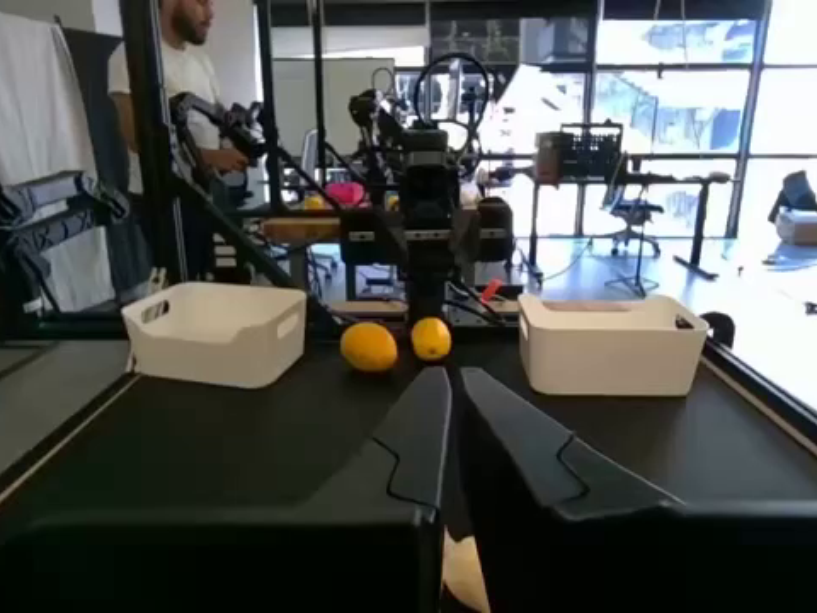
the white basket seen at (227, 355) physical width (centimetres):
21
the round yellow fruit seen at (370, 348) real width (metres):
0.07
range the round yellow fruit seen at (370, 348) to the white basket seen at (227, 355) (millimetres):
163
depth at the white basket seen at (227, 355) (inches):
25
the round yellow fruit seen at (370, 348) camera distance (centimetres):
66
